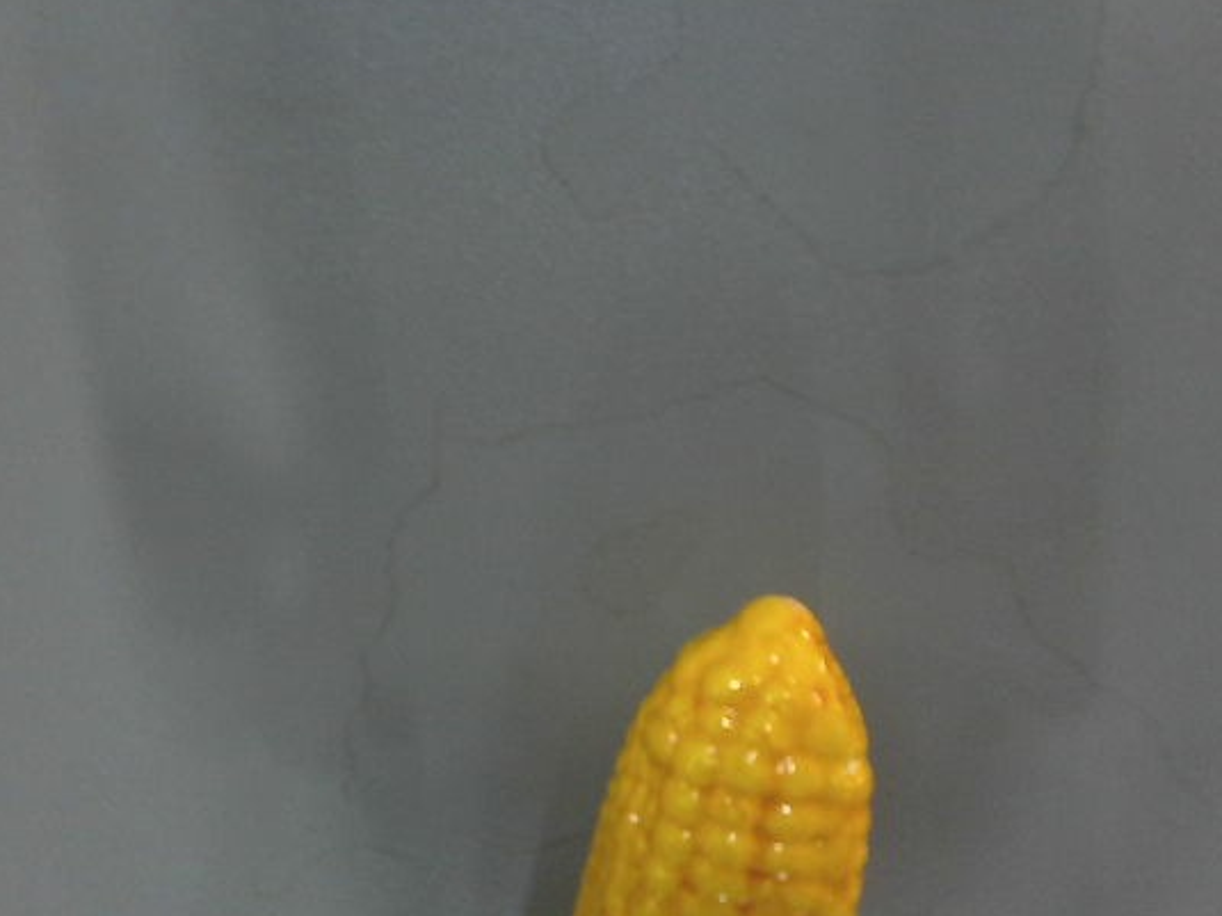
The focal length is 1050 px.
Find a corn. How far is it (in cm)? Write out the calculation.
Position in the image: (729, 848)
Edges: (615, 776), (871, 776)
Size in the image = 871 - 615 = 256 px
True size ≈ 3.4 cm
Depth = focal length · true size / size in the image = 1050 · 3.4 / 256 = 13.9 cm
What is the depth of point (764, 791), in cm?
13.1
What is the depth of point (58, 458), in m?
0.162
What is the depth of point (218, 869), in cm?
17.4
